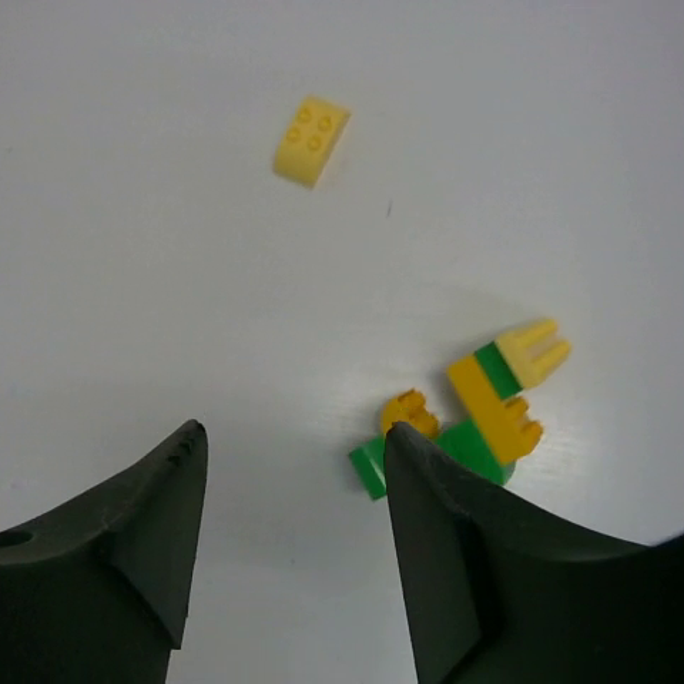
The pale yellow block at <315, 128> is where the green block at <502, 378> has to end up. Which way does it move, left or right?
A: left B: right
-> A
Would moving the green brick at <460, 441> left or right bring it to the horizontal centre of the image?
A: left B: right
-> A
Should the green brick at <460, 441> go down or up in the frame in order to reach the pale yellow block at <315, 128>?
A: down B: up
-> B
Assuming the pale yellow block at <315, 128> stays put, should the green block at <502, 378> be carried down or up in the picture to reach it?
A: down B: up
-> B
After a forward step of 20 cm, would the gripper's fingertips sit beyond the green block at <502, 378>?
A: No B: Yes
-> B
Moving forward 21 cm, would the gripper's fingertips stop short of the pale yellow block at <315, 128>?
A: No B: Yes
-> B
